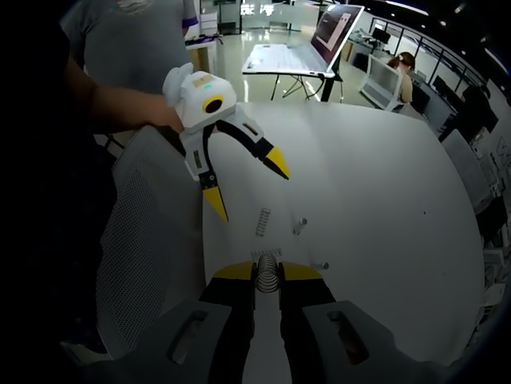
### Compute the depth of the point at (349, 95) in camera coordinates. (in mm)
Estimated at 1849 millimeters.

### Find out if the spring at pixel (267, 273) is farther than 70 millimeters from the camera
yes

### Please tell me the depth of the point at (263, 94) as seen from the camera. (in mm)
I'd estimate 1706 millimeters.

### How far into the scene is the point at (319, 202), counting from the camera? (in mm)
Around 337 millimeters.

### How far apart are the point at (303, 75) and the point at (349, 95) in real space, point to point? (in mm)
Just about 2055 millimeters.

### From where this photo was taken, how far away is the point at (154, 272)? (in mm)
Roughly 200 millimeters.

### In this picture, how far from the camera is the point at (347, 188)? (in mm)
Somewhere near 358 millimeters.

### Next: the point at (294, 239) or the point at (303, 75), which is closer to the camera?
It's the point at (294, 239).

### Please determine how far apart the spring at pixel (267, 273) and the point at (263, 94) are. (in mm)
The distance is about 1951 millimeters.

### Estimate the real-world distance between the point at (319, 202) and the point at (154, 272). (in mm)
Straight line: 334 millimeters.

